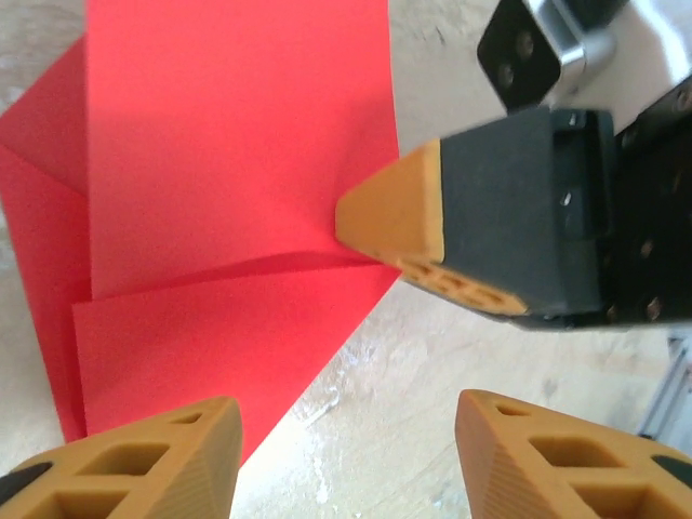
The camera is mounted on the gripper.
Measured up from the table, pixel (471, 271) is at 81 mm.
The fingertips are 72 mm off the table.
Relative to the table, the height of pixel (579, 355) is 0 mm.
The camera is 145 mm above the table.
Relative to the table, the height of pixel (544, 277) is 94 mm.
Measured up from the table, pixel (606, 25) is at 101 mm.
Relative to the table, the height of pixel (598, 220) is 101 mm.
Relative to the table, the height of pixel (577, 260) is 98 mm.
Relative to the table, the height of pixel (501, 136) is 86 mm.
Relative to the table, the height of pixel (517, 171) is 89 mm.
